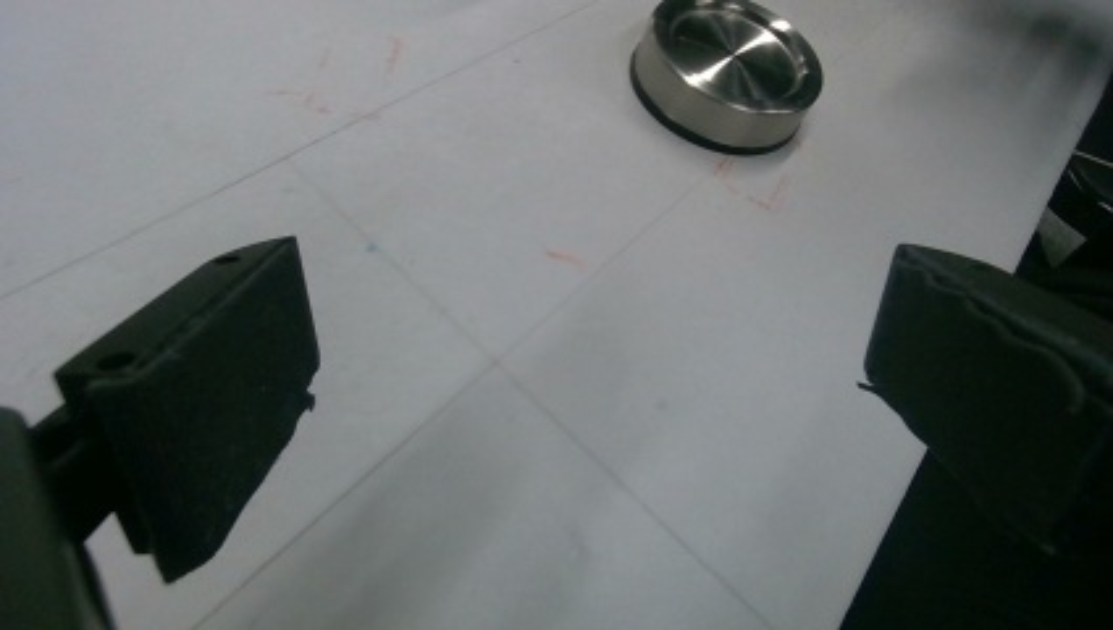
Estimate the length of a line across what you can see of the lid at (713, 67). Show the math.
Actual size ~ 6.5 cm
Opposite edges: (648, 34), (805, 113)
Size in pixels = sqrt((805 - 648)**2 + (113 - 34)**2) = 176 px
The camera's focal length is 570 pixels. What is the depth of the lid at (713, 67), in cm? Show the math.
Depth = focal length * actual size / size in pixels = 570 * 6.5 / 176 = 21.1 cm
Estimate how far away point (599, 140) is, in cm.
20.7
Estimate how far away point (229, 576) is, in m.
0.120
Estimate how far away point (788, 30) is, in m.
0.230
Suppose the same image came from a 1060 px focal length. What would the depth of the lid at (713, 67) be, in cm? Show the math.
Depth = focal length * actual size / size in pixels = 1060 * 6.5 / 176 = 39.1 cm
